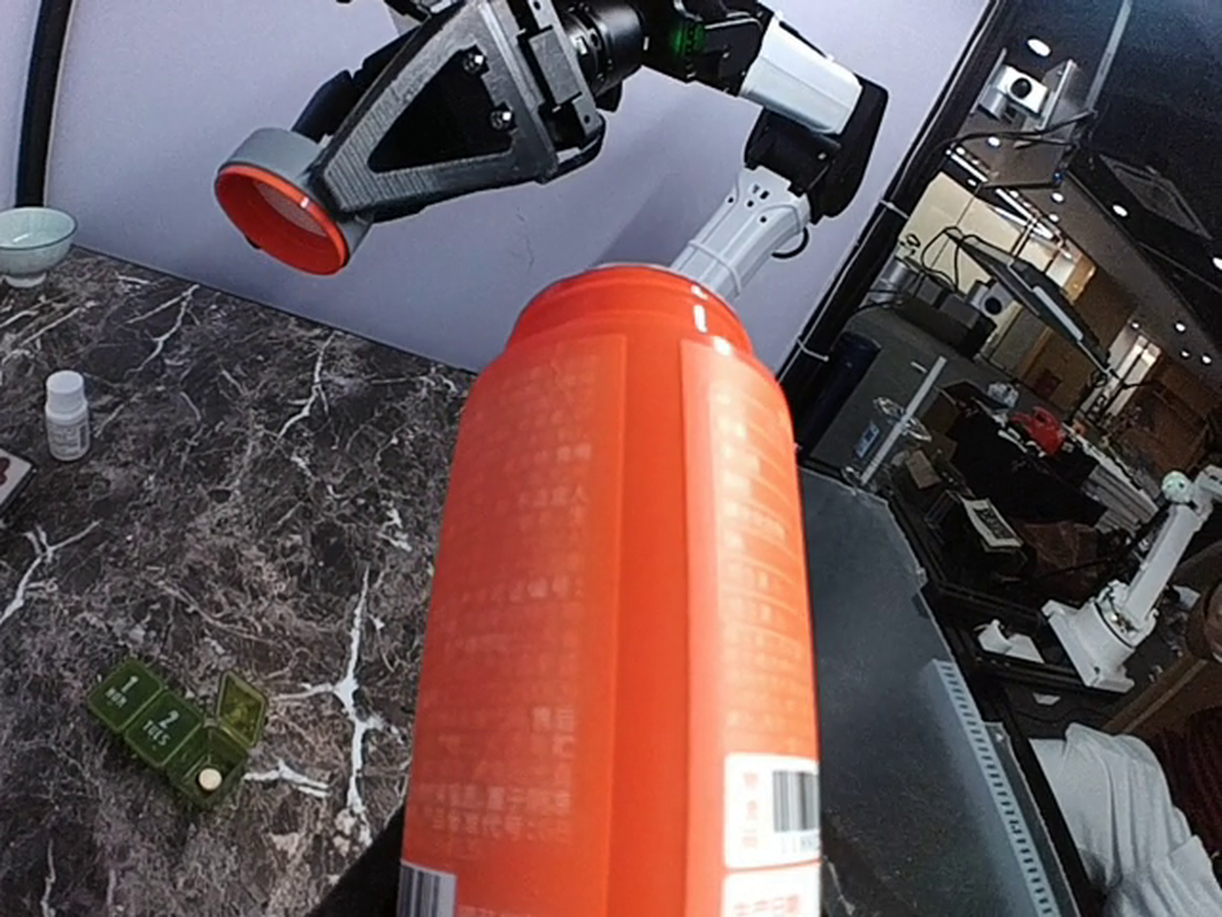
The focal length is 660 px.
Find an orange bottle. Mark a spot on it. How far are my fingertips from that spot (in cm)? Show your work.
Where the fingertips would meet: at (610, 808), depth ≈ 9.2 cm
Orange bottle: at (617, 755), depth ≈ 5.5 cm
Ahead = object depth - fingertip depth = 5.5 - 9.2 = -3.7 cm
Right of the fingertips ≈ 0.0 cm
Down from the fingertips ≈ -2.7 cm
Total distance = √(ahead² + right² + down²) = √((-3.7)² + 0.0² + (-2.7)²) = 4.6 cm
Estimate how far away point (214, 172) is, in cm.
62.0
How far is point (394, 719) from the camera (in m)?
0.354
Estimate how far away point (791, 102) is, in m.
0.385
